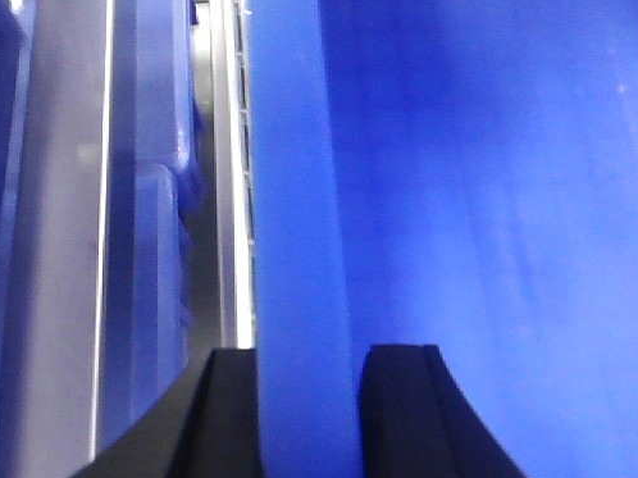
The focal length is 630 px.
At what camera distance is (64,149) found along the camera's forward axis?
0.27m

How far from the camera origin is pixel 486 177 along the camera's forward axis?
286 mm

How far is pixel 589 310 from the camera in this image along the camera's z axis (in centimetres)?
27.0

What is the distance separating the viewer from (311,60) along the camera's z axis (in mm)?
112

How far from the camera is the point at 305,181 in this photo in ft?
0.33

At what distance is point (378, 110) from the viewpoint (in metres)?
0.30

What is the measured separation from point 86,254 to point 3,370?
51 mm

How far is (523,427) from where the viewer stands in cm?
25.6

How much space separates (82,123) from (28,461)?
13.4 cm

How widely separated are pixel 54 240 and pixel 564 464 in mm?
224

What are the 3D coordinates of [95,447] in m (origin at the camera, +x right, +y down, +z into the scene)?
(-0.077, 0.072, 0.221)

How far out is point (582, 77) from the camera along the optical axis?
30.1 centimetres

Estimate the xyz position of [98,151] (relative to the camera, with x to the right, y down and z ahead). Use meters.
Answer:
(-0.092, -0.036, 0.261)

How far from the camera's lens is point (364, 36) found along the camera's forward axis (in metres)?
0.31

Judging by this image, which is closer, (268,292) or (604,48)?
(268,292)

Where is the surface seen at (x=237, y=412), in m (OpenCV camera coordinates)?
(-0.012, 0.026, 0.095)

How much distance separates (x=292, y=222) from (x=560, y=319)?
20.4cm

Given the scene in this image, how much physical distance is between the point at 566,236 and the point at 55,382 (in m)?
0.22

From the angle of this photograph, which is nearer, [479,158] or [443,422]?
[443,422]

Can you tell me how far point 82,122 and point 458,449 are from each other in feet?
0.77

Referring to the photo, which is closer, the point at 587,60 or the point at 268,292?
the point at 268,292
